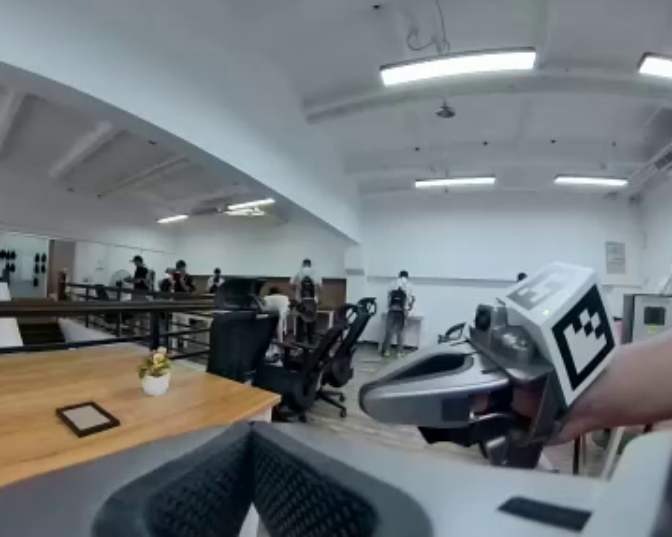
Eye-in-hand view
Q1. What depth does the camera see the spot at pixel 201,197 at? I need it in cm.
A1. 553.5 cm

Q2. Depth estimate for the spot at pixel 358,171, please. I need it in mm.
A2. 5011 mm

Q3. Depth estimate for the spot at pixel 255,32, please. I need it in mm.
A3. 2232 mm

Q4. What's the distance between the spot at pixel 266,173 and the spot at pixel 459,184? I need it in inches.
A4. 131.0 in

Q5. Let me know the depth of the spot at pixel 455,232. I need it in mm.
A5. 5392 mm

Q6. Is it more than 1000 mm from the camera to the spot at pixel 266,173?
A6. yes

